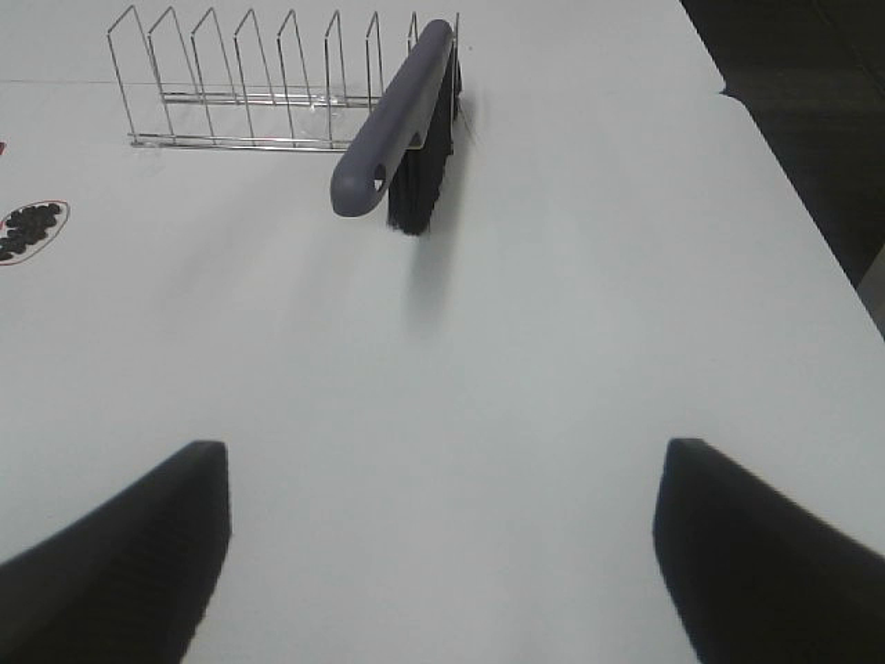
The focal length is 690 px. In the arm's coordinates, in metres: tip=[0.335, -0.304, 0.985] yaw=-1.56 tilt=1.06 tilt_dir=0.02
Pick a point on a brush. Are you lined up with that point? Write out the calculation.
Brush: at (400, 119)
Going straight down, the gripper lands: below the image
Gap right in the image ≈ -0.022 m
Gap up in the image ≈ 0.332 m
Image right, in the arm's axes = (cos(yaw), sin(yaw)) = (cos(-1.56), sin(-1.56)) = (0.011, -1.000)
Image up, in the arm's axes = (-sin(yaw), cos(yaw)) = (1.000, 0.011)
Move = gap right × image right + gap up × image up = -0.022 × (0.011, -1.000) + 0.332 × (1.000, 0.011) = (0.332, 0.026) m
Target = tip + move = (0.335, -0.304) + (0.332, 0.026) = (0.667, -0.278) m
Length of the move = √(0.332² + 0.026²) = 0.333 m
Lined up (within 0.02 m)? 0.333 ≥ 0.02, so no
